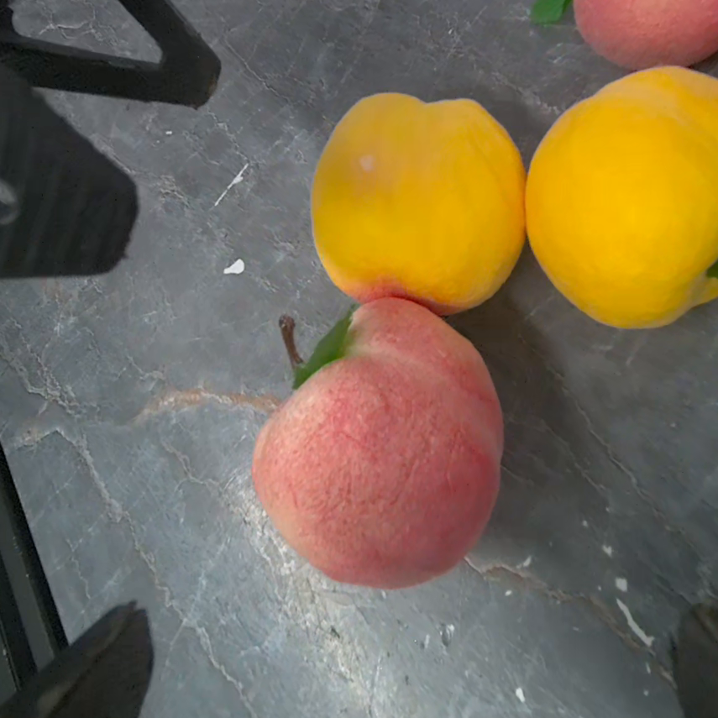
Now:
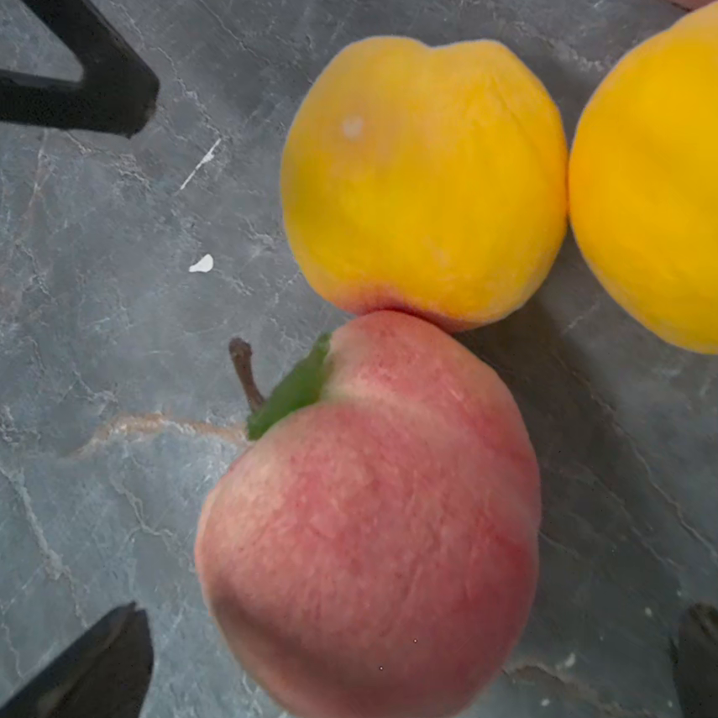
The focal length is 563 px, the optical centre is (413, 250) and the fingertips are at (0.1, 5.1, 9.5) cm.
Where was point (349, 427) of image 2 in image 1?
[368, 370]
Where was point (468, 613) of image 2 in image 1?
[448, 494]
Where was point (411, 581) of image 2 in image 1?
[410, 469]
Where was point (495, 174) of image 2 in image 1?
[471, 198]
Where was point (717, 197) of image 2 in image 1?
[617, 214]
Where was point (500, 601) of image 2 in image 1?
[470, 490]
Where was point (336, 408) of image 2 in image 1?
[358, 359]
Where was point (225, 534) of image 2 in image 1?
[282, 444]
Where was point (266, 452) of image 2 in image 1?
[311, 388]
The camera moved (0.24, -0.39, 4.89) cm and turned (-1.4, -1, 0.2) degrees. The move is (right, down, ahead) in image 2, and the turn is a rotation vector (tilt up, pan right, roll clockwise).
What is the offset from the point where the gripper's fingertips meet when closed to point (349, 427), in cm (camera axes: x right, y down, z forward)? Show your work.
Match in image 1: (368, 370)
Lens distortion: small
Corrected for the turn = (368, 370) rotated by (1.4, 1, -0.2) degrees = (378, 356)
Parallax in y = 356 - 427 = -71 px
Pixels from centre = 356 - 250 = 106 px
Depth = (focal length * move down - pixels from centre * move ahead) / parallax = (563 * (-0.39) - 106 * 4.89) / (-71) = (-219.57 - 518.34) / (-71) = -737.91 / (-71) = 10.4 cm
Right of the camera: about -1.2 cm
Down from the camera: about 3.0 cm
From the fingertips = (right, down, depth) - fingertips = (-1.2, 3.0, 10.4) - (0.1, 5.1, 9.5) = (-1.3, -2.1, 0.9) cm
Between the fingers? no
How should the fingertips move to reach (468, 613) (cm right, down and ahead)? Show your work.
Match in image 1: (448, 494)
Lens distortion: small
Corrected for the turn = (448, 494) rotated by (1.4, 1, -0.2) degrees = (458, 478)
Parallax in y = 478 - 613 = -135 px
Pixels from centre = 478 - 250 = 228 px
Depth = (focal length * move down - pixels from centre * move ahead) / parallax = (563 * (-0.39) - 228 * 4.89) / (-135) = (-219.57 - 1114.92) / (-135) = -1334.49 / (-135) = 9.9 cm
Right of the camera: about 1.0 cm
Down from the camera: about 5.9 cm
From the fingertips = (right, down, depth) - fingertips = (1.0, 5.9, 9.9) - (0.1, 5.1, 9.5) = (0.9, 0.8, 0.4) cm
Between the fingers? yes
